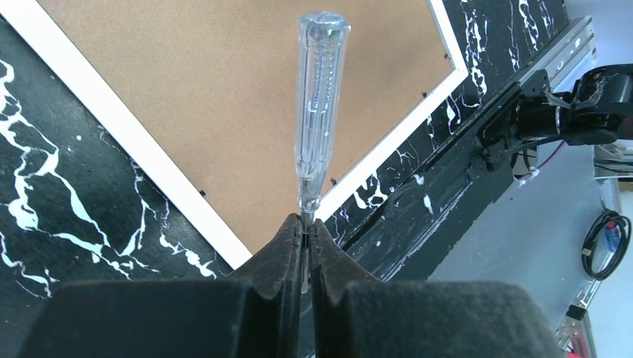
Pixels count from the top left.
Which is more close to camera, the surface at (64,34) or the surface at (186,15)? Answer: The closer one is the surface at (64,34).
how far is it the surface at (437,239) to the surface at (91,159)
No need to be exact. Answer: About 381 mm, straight-line.
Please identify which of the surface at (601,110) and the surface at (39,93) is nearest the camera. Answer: Closer: the surface at (39,93)
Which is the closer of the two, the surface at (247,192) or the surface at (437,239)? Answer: The surface at (247,192) is closest.
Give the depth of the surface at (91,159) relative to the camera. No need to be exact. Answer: I'd estimate 216 mm.
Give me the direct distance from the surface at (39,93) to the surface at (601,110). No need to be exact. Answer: It's about 538 mm.
